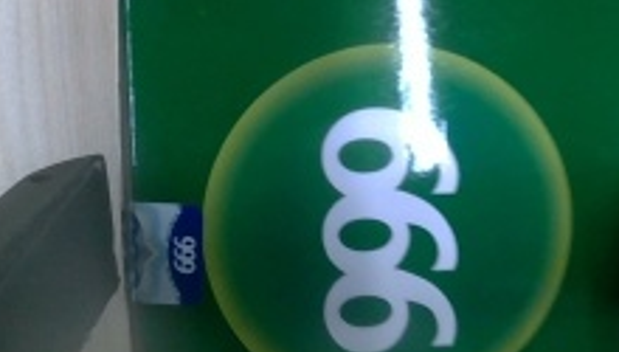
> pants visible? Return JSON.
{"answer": false}
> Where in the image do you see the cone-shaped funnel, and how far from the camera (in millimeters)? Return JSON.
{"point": null, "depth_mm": null}
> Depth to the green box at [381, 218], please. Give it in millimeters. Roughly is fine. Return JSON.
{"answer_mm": 81}
